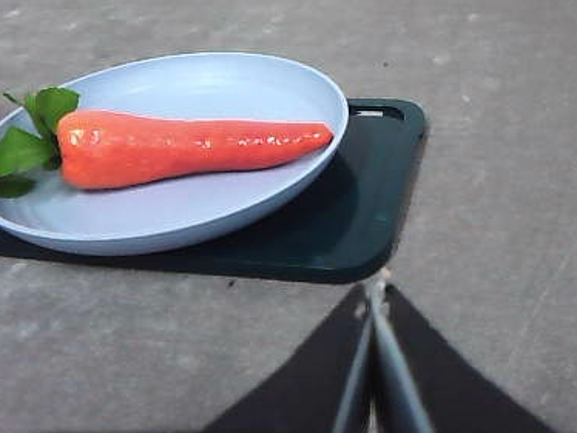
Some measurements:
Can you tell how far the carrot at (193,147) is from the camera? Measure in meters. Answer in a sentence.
Relative to the camera, the carrot at (193,147) sits at a depth of 0.369 m.
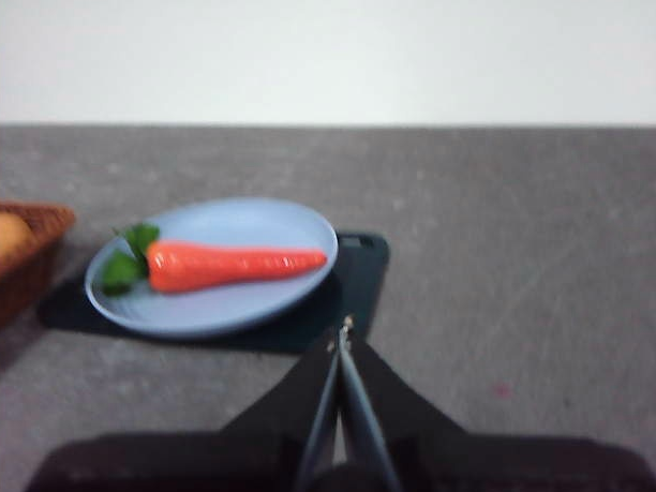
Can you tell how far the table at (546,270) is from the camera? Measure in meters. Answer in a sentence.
Relative to the camera, the table at (546,270) sits at a depth of 0.400 m.
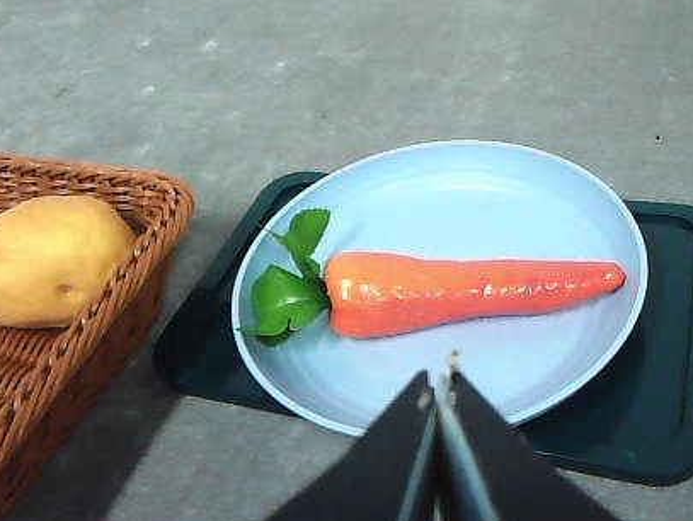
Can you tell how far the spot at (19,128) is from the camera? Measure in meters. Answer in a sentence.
Relative to the camera, the spot at (19,128) sits at a depth of 0.616 m.
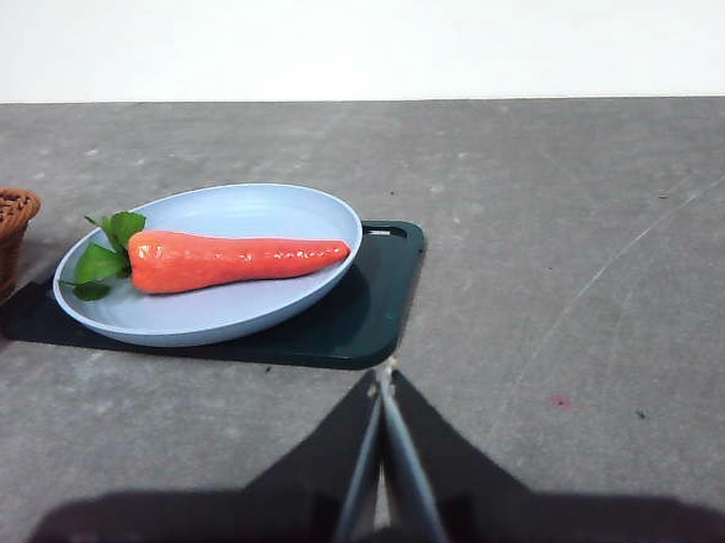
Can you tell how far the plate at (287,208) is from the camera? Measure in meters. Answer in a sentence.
Relative to the camera, the plate at (287,208) sits at a depth of 0.447 m.
